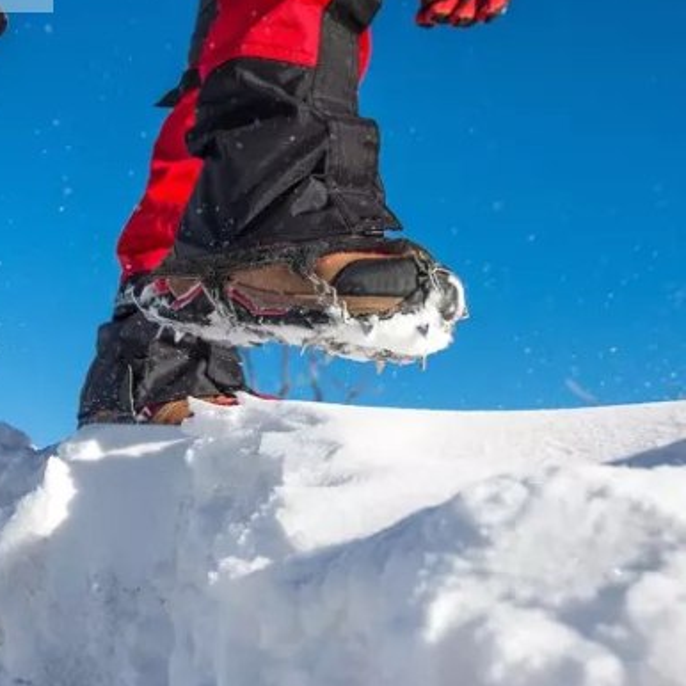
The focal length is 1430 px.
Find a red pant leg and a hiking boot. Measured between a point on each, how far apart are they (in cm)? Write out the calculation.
Red pant leg: pixel (162, 194), depth ≈ 151.7 cm
Hiking boot: pixel (313, 299), depth ≈ 122.0 cm
Offset across the image ≈ 18.9 cm
Depth offset = 151.7 - 122.0 = 29.7 cm
Total distance = √(offset across the image² + depth offset²) = √(18.9² + 29.7²) = 35.2 cm
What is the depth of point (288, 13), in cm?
124.7
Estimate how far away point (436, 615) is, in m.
0.819
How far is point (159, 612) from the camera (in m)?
1.083
